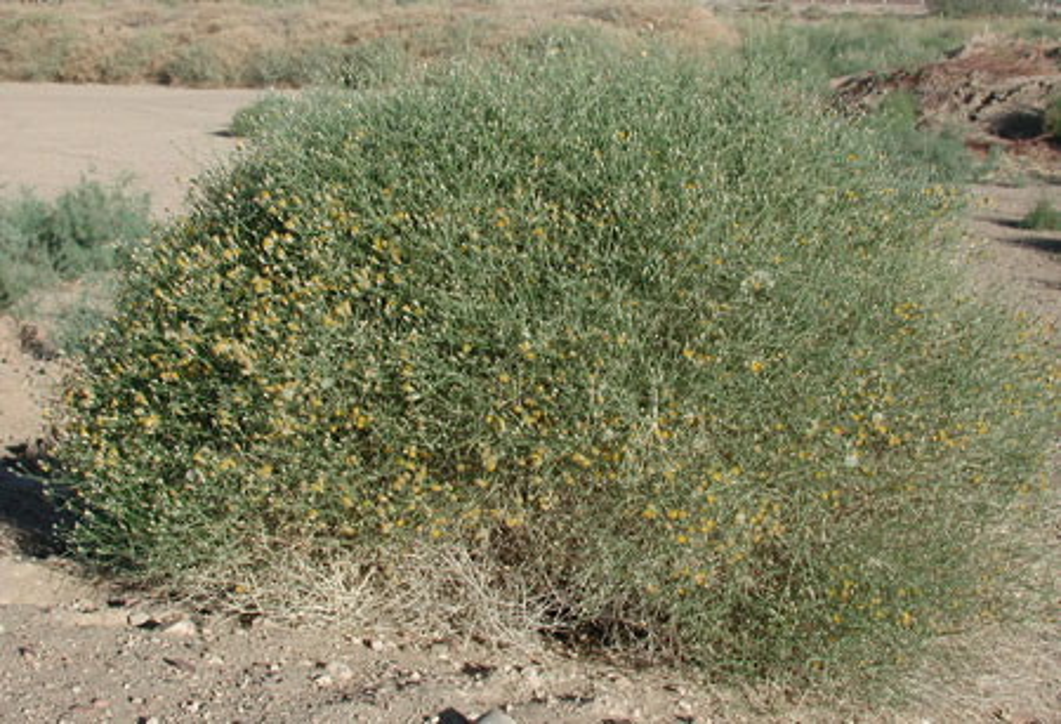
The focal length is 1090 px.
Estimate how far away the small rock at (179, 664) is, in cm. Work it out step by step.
Endpoints: (163, 657), (195, 670)
True size ~ 11.3 cm
Apparent size = sqrt((195 - 163)**2 + (670 - 657)**2) = 35 px
Distance = focal length * true size / apparent size = 1090 * 11.3 / 35 = 351.9 cm
